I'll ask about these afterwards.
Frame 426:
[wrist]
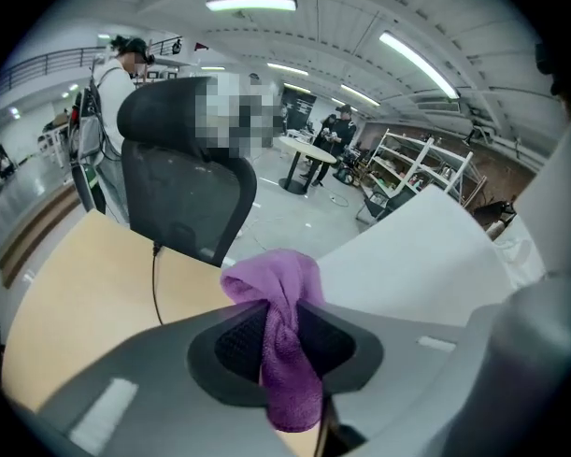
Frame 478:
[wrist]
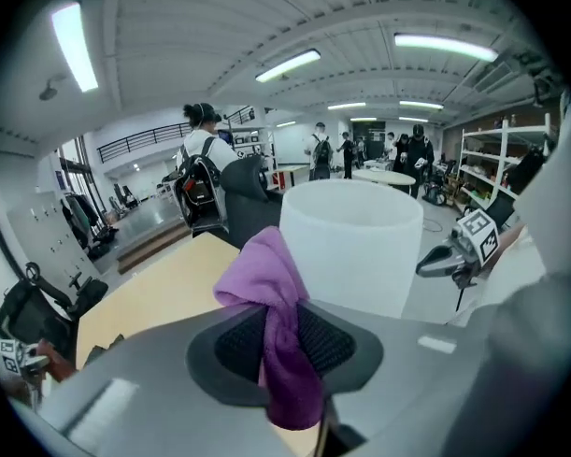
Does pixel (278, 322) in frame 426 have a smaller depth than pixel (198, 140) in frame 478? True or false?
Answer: True.
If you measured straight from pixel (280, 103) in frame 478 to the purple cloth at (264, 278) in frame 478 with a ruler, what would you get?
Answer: 557.2 cm.
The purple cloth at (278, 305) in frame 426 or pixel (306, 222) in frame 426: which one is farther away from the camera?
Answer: Pixel (306, 222) in frame 426.
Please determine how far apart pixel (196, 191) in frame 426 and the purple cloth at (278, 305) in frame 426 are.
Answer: 30.6 cm.
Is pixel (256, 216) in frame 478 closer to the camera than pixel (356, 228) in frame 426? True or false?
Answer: True.
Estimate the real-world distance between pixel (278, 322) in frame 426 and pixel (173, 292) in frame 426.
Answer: 32.0 cm.
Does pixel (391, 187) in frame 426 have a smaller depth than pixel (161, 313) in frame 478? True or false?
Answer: False.
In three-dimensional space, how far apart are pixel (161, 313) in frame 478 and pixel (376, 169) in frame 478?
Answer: 315.7 cm.
